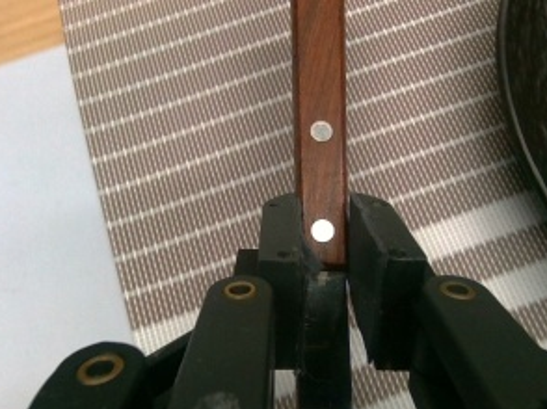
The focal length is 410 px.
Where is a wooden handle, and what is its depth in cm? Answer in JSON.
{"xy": [328, 166], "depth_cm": 9.8}
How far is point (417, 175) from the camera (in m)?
0.14
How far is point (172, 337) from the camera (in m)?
0.13
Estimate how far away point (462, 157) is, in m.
0.14
